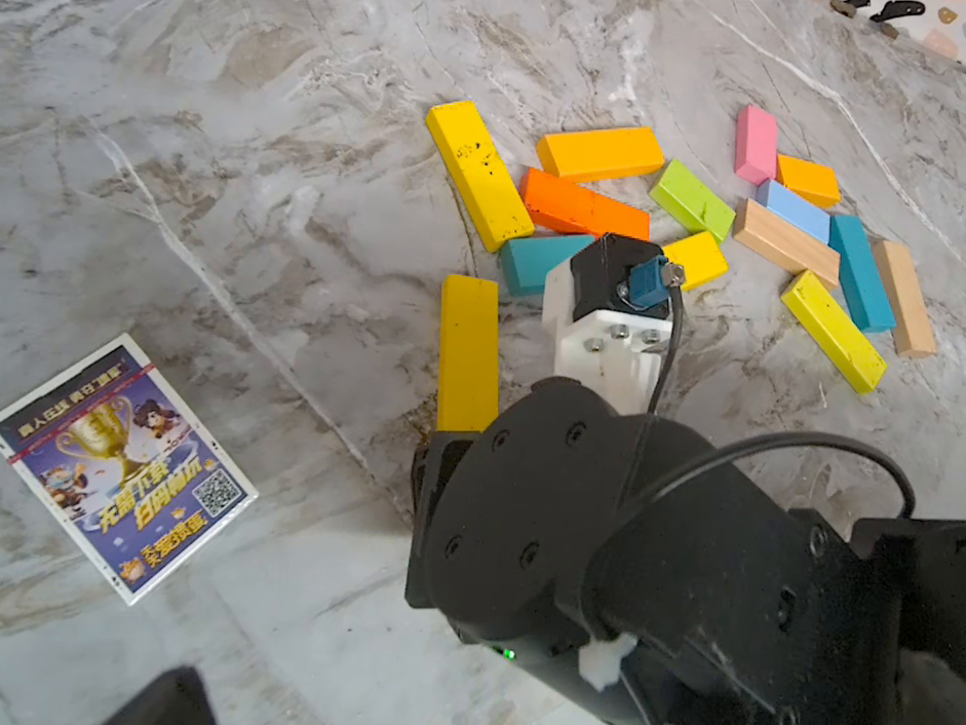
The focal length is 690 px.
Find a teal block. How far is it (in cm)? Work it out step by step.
Position in the image: (873, 313)
Opposite edges: (838, 214), (878, 332)
Size in pixels = √((878 - 838)² + (332 - 214)²) = 125 px
True size ≈ 9.1 cm
Depth = focal length · true size / size in pixels = 690 · 9.1 / 125 = 50.2 cm
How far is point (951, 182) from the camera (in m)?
0.660
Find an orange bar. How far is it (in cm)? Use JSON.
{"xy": [565, 206], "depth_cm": 43.5}
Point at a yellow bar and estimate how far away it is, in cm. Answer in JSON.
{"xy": [469, 300], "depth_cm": 37.9}
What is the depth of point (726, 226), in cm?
48.8
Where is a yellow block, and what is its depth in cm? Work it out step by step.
Position in the image: (462, 138)
Opposite edges: (445, 104), (511, 238)
Size in pixels = √((511 - 445)² + (238 - 104)²) = 149 px
True size ≈ 8.8 cm
Depth = focal length · true size / size in pixels = 690 · 8.8 / 149 = 40.8 cm
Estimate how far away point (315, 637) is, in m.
0.305
